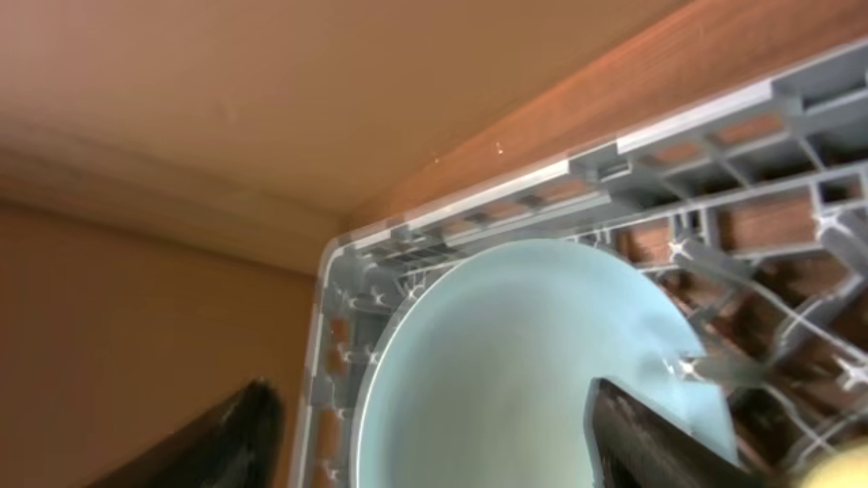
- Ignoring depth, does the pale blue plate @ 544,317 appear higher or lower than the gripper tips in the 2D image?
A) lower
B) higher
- B
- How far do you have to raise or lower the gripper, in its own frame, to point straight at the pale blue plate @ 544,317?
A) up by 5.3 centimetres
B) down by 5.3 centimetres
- B
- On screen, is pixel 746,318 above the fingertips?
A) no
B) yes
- B
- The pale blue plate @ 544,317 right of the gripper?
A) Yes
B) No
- A
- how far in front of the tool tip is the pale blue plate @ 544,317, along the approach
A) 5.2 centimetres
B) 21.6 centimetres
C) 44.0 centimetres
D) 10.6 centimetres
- D
